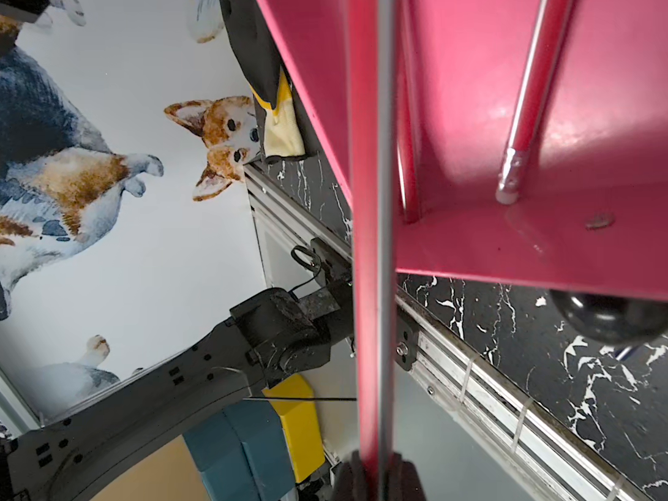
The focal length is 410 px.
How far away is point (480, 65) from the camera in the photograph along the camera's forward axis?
0.116m

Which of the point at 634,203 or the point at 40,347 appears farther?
the point at 40,347

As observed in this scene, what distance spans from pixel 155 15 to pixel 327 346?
1.447ft

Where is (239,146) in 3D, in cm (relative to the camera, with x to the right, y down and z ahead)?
(-14.8, -15.5, 67.9)

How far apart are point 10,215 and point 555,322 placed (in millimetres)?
625

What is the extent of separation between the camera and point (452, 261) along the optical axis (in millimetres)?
112

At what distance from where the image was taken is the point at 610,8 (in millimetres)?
87

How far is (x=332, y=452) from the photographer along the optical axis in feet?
2.829

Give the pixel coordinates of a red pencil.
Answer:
(370,193)

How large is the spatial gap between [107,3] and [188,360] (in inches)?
15.90

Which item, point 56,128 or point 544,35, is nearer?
point 544,35

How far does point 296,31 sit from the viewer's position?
0.138 meters

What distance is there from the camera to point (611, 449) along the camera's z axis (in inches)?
10.60

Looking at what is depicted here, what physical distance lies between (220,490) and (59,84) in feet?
2.061

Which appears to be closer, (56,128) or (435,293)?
(435,293)

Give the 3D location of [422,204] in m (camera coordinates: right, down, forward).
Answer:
(0.035, -0.017, 0.158)

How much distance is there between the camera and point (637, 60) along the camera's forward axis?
0.287 feet

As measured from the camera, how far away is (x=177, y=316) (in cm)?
75.3
